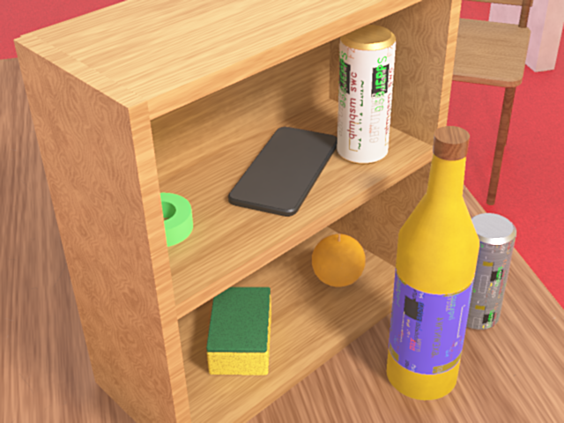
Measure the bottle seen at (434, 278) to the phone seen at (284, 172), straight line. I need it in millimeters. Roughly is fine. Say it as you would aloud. one hundred eighty-three millimetres
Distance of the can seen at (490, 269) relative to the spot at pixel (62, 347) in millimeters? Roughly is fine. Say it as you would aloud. four hundred eighty-seven millimetres
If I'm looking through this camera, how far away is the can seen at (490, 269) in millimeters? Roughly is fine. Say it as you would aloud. eight hundred forty-six millimetres
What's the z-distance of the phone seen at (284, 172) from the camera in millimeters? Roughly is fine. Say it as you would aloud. seven hundred eighty-nine millimetres
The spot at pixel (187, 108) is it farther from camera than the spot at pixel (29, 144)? no
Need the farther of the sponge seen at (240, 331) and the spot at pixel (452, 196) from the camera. the sponge seen at (240, 331)
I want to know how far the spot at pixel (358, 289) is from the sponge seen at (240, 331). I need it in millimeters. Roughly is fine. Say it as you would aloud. one hundred seventy-eight millimetres
